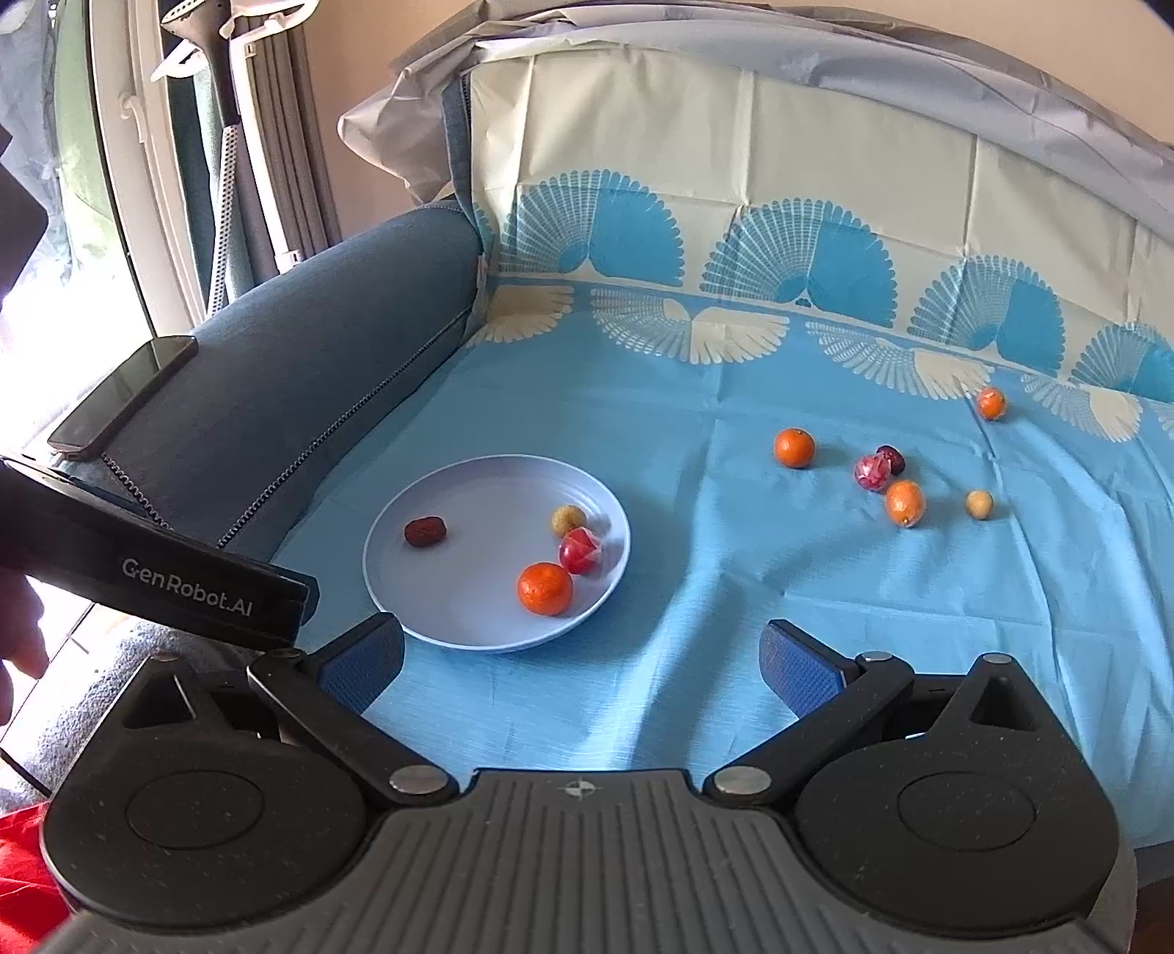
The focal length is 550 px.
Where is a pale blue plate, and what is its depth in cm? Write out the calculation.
Pixel: (450, 594)
Edge pixels: (363, 553), (629, 553)
Apparent size = 629 - 363 = 266 px
Real size ≈ 19.8 cm
Distance = focal length * real size / apparent size = 550 * 19.8 / 266 = 40.9 cm
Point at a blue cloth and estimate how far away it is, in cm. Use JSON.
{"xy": [947, 597], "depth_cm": 35.2}
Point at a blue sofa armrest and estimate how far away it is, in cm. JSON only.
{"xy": [312, 356], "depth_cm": 46.6}
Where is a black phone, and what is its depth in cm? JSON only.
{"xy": [177, 349], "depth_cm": 37.4}
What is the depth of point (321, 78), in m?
0.801
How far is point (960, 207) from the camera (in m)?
0.538
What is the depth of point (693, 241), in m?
0.678
